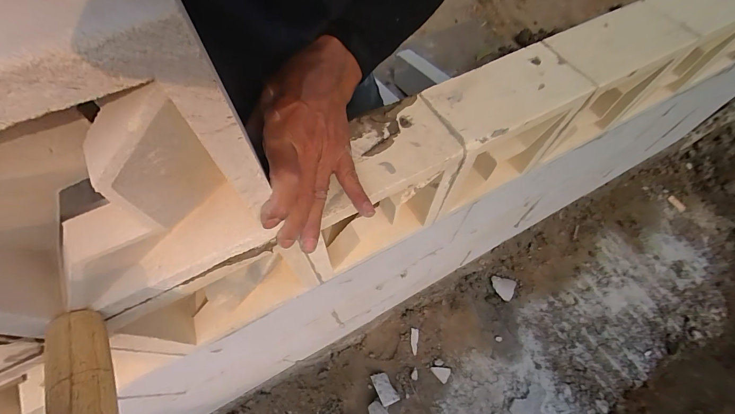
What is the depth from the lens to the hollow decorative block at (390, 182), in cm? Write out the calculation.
Edges: (410, 97), (327, 280)
Real size across the view: about 25.7 cm
Size in the image = sqrt((410 - 327)^2 + (280 - 97)^2) = 201 px
Focal length: about 310 px
Depth = focal length * real size / size in the image = 310 * 25.7 / 201 = 39.6 cm
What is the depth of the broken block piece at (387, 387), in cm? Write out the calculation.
Edges: (378, 373), (392, 404)
Real size across the view: about 10.0 cm
Size in the image = sqrt((392 - 378)^2 + (404 - 373)^2) = 34 px
Depth = focal length * real size / size in the image = 310 * 10.0 / 34 = 91.2 cm
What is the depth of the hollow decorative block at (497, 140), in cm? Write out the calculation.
Edges: (439, 215), (592, 84)
Real size across the view: about 28.6 cm
Size in the image = sqrt((592 - 439)^2 + (215 - 84)^2) = 201 px
Depth = focal length * real size / size in the image = 310 * 28.6 / 201 = 44.1 cm
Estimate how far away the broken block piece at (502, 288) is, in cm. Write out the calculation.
Edges: (490, 277), (516, 286)
Real size across the view: about 9.0 cm
Size in the image = sqrt((516 - 490)^2 + (286 - 277)^2) = 28 px
Depth = focal length * real size / size in the image = 310 * 9.0 / 28 = 99.6 cm
